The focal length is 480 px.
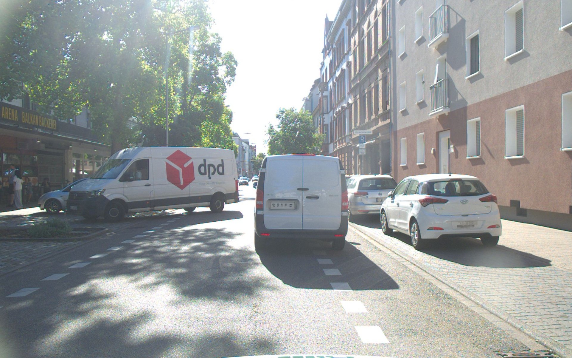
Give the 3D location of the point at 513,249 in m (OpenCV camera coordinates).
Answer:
(4.40, 1.38, 9.49)

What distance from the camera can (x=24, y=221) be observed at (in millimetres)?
16974

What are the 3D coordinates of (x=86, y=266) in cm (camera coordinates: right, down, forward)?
(-360, 152, 848)

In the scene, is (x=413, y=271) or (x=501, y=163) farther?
(x=501, y=163)

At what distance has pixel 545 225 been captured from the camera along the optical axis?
504 inches

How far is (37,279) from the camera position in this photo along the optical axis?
24.8 ft

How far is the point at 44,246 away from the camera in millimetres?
11016

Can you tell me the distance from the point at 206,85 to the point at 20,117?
87.0 ft

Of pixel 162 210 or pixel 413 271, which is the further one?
pixel 162 210

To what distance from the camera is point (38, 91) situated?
21.6 m

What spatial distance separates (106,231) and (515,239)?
10446 millimetres

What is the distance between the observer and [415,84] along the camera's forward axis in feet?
77.2

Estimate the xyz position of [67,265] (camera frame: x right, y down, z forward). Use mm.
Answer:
(-4031, 1538, 8699)

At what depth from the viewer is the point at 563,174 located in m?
11.9

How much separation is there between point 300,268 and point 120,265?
128 inches

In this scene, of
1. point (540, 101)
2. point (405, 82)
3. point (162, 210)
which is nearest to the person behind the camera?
point (540, 101)

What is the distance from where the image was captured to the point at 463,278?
23.7ft

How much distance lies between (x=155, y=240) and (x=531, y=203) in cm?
1016

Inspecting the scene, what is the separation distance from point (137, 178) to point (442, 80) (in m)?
12.4

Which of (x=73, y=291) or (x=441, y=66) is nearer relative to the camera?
(x=73, y=291)

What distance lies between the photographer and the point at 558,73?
476 inches

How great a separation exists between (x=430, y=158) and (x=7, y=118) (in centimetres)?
1914

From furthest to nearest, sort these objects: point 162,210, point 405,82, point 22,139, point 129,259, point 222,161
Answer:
point 22,139, point 405,82, point 222,161, point 162,210, point 129,259
